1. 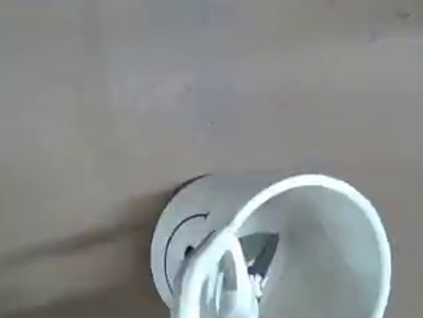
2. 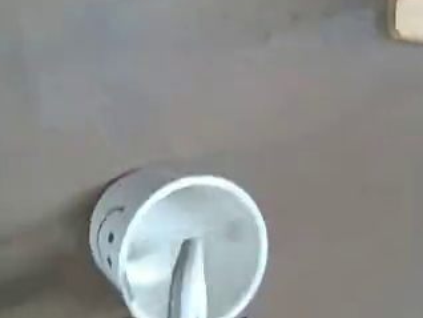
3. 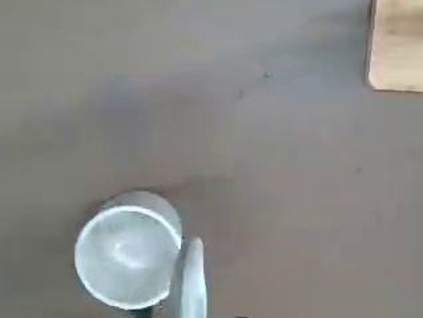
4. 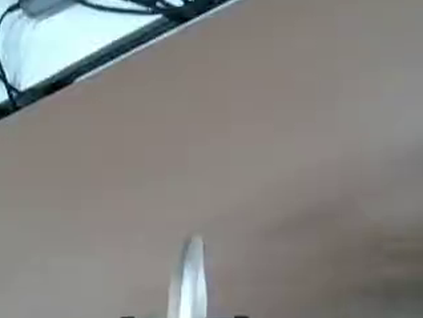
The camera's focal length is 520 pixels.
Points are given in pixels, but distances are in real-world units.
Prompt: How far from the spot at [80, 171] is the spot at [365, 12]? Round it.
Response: roughly 35 centimetres

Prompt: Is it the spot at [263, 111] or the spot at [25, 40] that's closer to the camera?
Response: the spot at [263, 111]

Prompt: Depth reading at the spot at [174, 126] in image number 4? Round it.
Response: roughly 54 centimetres

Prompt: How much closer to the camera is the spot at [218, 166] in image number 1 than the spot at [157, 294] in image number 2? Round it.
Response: 6 centimetres

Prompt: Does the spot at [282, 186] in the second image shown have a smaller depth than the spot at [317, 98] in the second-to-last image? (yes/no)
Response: yes

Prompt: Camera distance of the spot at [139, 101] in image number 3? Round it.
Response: roughly 51 centimetres

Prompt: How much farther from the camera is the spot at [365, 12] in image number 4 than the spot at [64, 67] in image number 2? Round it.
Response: 12 centimetres

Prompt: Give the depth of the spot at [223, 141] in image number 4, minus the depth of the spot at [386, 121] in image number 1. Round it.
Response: 17 centimetres

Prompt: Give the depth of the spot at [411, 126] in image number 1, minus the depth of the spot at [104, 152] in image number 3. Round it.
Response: -17 centimetres

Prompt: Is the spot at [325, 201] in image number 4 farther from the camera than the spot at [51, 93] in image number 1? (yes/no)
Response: yes

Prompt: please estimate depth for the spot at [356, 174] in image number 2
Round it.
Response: roughly 46 centimetres

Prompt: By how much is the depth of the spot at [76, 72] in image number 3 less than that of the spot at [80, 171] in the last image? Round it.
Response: 8 centimetres

